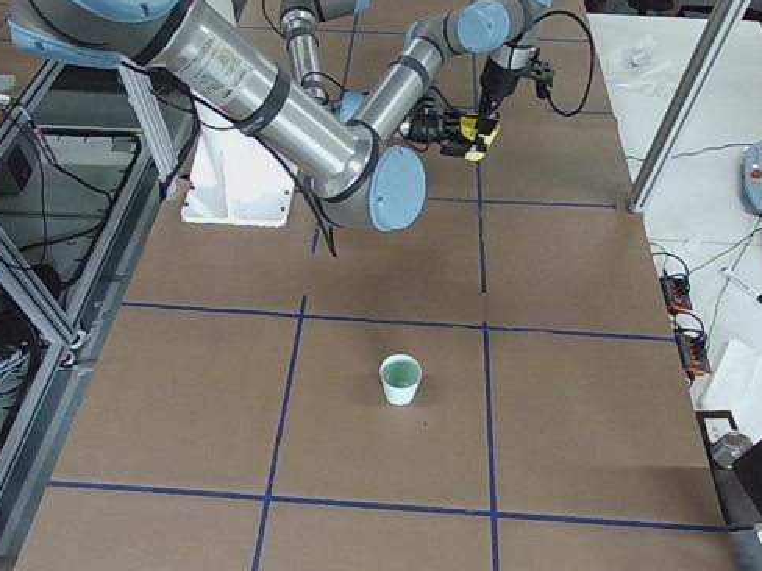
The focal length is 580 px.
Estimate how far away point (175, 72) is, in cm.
64.2
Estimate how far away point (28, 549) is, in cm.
97.0
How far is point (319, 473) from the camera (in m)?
1.047
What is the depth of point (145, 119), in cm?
130.4
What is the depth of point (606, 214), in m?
1.440
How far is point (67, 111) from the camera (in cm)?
310.4
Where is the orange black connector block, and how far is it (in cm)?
(690, 334), 129.5 cm
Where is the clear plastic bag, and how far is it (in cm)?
(634, 64), 196.1 cm
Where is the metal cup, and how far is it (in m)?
(729, 445), 1.096 m
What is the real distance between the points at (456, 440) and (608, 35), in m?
1.828
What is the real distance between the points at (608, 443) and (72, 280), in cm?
203.8
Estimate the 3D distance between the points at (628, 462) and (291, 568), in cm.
63.1
